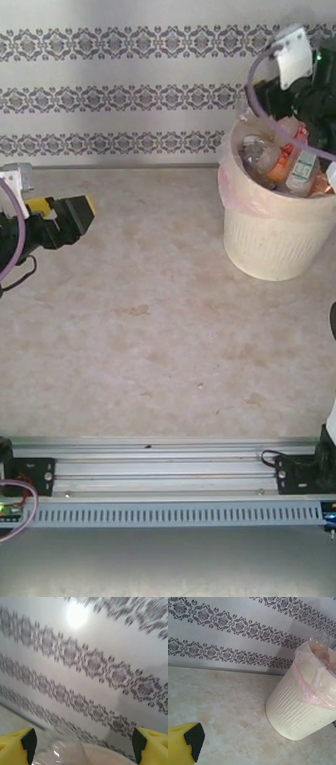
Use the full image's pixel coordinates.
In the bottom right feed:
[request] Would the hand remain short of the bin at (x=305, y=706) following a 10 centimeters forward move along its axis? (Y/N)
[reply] Y
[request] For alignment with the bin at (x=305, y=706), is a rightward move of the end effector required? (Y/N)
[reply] Y
